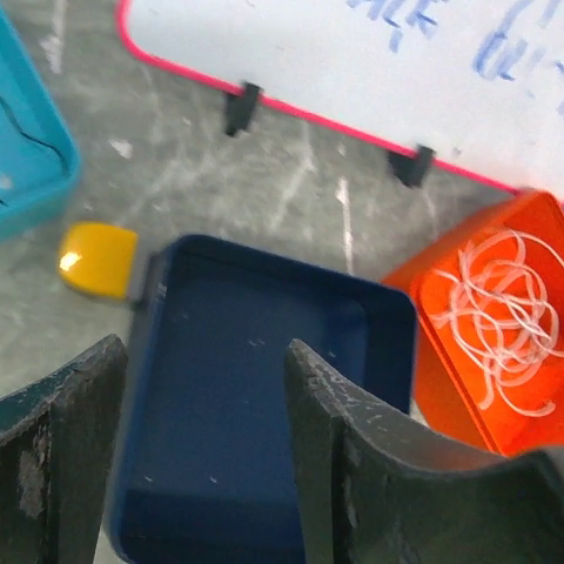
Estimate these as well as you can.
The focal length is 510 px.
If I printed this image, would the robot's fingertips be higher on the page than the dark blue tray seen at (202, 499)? yes
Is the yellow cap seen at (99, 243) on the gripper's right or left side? left
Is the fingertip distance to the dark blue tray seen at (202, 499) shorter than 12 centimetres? no
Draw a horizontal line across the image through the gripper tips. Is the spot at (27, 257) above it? yes
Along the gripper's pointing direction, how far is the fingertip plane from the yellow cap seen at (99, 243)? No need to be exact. 13 centimetres
